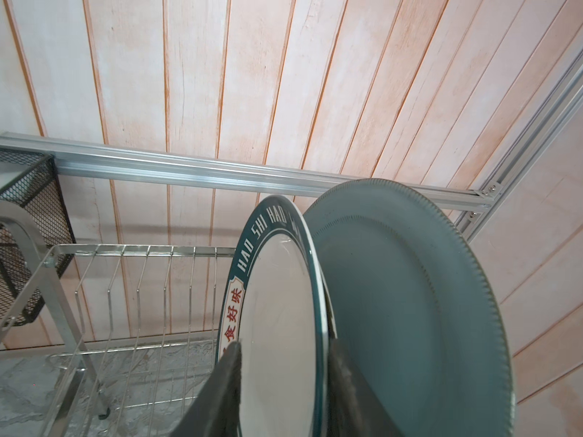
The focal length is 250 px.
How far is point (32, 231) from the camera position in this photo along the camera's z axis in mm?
199

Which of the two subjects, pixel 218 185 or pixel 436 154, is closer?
pixel 218 185

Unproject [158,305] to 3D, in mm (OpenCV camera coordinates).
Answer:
(-274, 166, 496)

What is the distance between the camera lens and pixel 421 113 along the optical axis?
412mm

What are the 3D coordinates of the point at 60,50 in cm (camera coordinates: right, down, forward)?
(-25.1, -17.2, 25.5)

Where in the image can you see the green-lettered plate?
(277, 295)

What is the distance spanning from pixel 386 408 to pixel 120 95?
1.235 feet

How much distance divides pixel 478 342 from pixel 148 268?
0.482 metres

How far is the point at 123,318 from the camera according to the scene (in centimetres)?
48.4

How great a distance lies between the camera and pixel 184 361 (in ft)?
1.594

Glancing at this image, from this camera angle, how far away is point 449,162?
19.12 inches

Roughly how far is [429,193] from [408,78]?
199 millimetres

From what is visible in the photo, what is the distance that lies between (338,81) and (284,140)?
0.364 ft

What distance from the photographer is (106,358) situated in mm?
455

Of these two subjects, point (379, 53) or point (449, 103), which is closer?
point (379, 53)

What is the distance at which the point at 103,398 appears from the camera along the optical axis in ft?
1.296

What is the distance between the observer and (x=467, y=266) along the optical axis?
12.1cm

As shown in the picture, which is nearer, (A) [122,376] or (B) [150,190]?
(B) [150,190]
